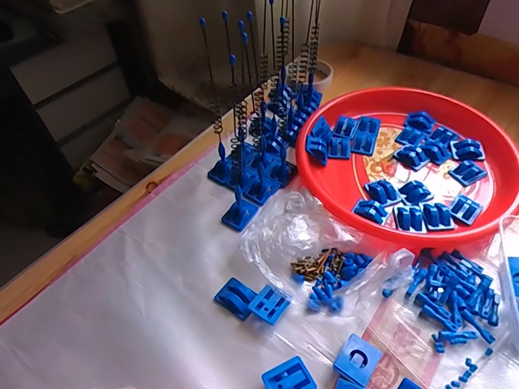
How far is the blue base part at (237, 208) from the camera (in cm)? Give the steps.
Endpoints: (241, 188), (221, 222)
Actual span ≈ 5.1 cm
Span in the image = sqrt((241 - 221)^2 + (222 - 188)^2) = 39 px
Focal length ≈ 360 px
Depth = focal length * actual span / span in the image = 360 * 5.1 / 39 = 47.1 cm
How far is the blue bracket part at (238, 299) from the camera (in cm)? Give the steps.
Endpoints: (219, 290), (251, 313)
Actual span ≈ 4.4 cm
Span in the image = sqrt((251 - 219)^2 + (313 - 290)^2) = 39 px
Depth = focal length * actual span / span in the image = 360 * 4.4 / 39 = 40.6 cm
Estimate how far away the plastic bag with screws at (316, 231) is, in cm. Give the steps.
Endpoints: (266, 202), (403, 280)
Actual span ≈ 18.4 cm
Span in the image = sqrt((403 - 266)^2 + (280 - 202)^2) = 158 px
Depth = focal length * actual span / span in the image = 360 * 18.4 / 158 = 41.9 cm
